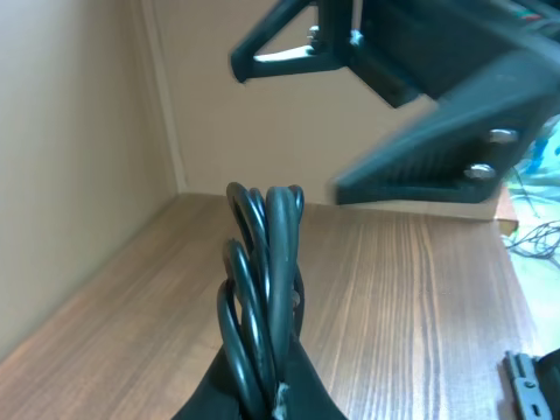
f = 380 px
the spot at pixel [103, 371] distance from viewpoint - 0.556 meters
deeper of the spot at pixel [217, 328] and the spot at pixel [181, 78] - the spot at pixel [181, 78]
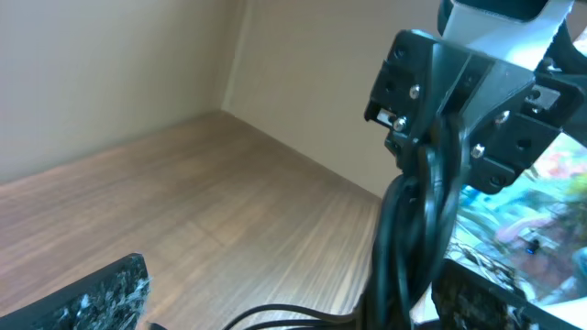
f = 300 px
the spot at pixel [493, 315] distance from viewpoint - 0.068 meters
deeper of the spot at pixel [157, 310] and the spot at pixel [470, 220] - the spot at pixel [470, 220]
